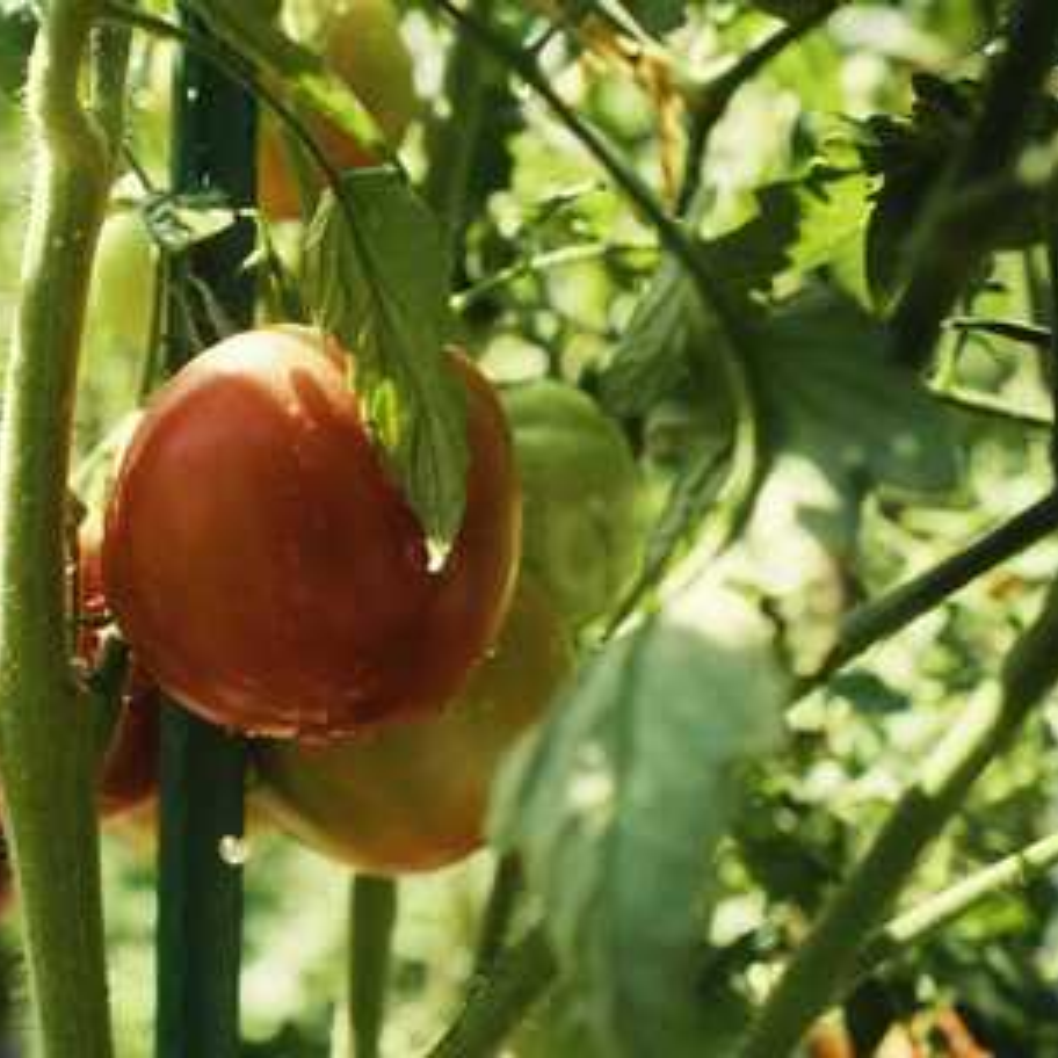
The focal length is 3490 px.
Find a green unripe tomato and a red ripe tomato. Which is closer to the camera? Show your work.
Green unripe tomato: pixel (575, 499), depth: about 77.2 cm
Red ripe tomato: pixel (297, 548), depth: about 66.6 cm
Comparison: 66.6 < 77.2
Closer to the camera: red ripe tomato
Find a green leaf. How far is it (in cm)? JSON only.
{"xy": [395, 335], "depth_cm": 63.3}
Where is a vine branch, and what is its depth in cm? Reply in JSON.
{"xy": [986, 885], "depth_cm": 66.9}
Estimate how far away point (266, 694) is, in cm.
67.0
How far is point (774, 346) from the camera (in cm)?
54.5
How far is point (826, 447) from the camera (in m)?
0.531
